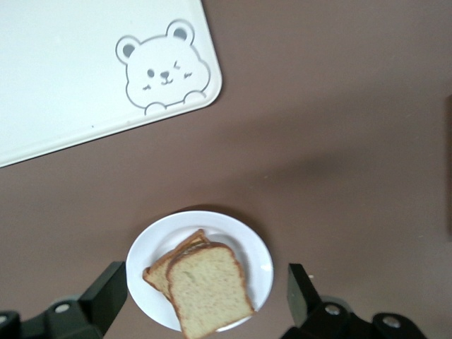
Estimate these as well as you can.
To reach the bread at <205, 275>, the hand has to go left.
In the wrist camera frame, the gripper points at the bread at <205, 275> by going down.
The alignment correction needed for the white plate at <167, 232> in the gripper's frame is 7.7 centimetres to the left and 6.1 centimetres down.
